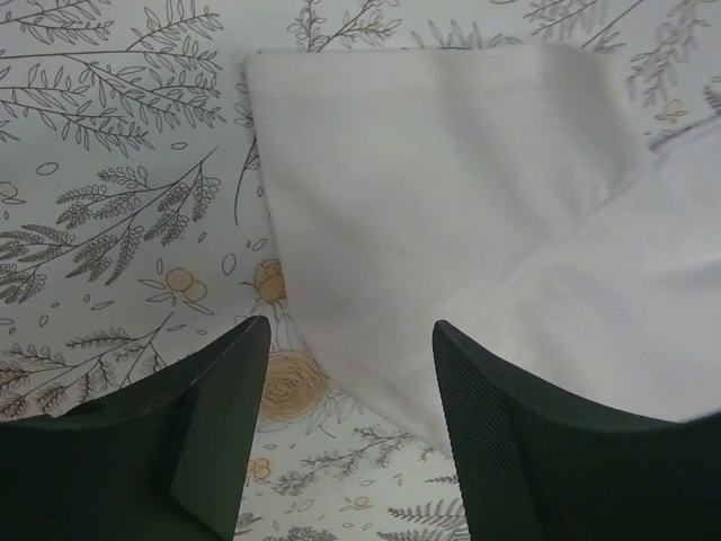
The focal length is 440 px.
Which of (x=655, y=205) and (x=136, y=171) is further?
(x=655, y=205)

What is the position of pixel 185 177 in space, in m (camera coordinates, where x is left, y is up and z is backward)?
(0.064, 0.037, -0.168)

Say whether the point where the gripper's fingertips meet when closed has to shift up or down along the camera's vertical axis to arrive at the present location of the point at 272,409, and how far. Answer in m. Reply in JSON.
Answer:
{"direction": "down", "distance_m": 0.048}

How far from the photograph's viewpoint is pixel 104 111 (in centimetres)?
15.5

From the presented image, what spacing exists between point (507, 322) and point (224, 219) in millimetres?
145

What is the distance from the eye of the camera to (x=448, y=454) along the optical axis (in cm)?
24.9

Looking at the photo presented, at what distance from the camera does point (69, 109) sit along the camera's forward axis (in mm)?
153

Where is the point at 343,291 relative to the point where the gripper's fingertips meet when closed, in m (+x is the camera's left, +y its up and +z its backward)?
(0.002, 0.010, -0.049)

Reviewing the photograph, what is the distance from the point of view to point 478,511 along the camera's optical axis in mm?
94

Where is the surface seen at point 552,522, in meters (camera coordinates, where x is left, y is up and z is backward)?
(-0.029, -0.036, -0.064)

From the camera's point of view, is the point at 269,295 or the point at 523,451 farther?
the point at 269,295

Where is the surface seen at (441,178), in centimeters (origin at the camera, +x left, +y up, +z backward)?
(-3.8, 4.1, -18.7)

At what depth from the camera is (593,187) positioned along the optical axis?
20.2 centimetres

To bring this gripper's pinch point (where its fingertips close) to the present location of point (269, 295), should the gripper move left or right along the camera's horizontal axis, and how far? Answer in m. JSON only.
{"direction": "left", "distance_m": 0.034}

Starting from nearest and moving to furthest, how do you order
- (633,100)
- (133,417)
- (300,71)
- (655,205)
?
(133,417) < (300,71) < (633,100) < (655,205)

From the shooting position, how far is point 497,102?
0.18 meters

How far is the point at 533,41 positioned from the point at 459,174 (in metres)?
0.06

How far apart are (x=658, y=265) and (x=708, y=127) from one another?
0.223 ft

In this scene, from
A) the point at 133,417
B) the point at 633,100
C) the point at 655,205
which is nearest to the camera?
the point at 133,417

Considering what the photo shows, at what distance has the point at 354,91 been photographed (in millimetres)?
168

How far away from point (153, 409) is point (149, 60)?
129 millimetres

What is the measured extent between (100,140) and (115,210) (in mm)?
26

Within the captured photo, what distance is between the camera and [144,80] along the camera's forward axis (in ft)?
0.50

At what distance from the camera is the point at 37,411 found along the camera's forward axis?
0.635ft

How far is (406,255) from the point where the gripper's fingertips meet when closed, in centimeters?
6.1

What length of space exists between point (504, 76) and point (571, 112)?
1.42 inches

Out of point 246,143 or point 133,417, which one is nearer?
point 133,417
